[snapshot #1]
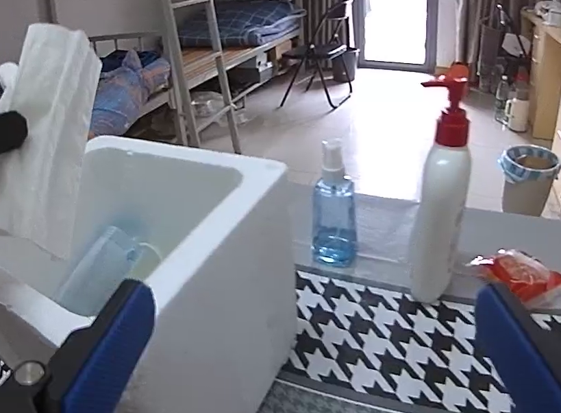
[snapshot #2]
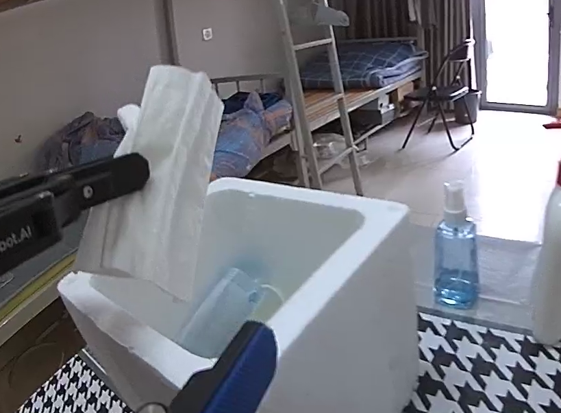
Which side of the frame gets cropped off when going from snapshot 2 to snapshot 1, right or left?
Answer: Left.
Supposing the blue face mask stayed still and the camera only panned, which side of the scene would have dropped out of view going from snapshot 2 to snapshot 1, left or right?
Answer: Left.
